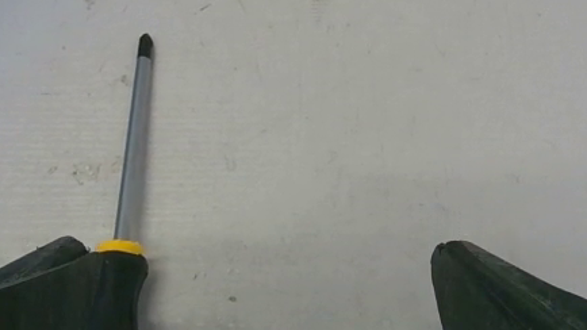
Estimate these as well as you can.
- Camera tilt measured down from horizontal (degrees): 63
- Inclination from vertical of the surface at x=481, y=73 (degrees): 90
